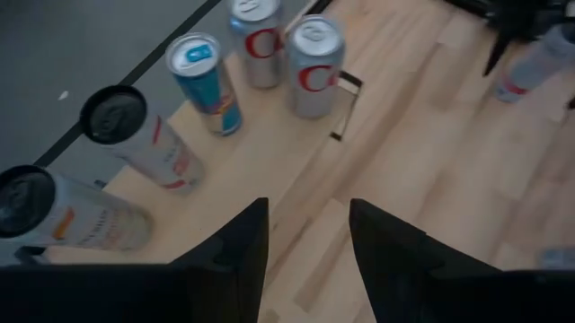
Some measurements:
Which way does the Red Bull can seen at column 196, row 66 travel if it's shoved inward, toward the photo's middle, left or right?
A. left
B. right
B
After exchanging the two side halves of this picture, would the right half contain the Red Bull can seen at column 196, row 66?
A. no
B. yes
B
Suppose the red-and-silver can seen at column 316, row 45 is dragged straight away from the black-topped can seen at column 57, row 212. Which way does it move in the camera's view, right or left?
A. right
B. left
A
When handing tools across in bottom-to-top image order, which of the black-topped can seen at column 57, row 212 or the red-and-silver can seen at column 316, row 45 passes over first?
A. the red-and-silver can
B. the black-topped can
B
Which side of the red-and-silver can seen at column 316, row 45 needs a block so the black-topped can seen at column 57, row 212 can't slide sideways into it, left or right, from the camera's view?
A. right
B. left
B
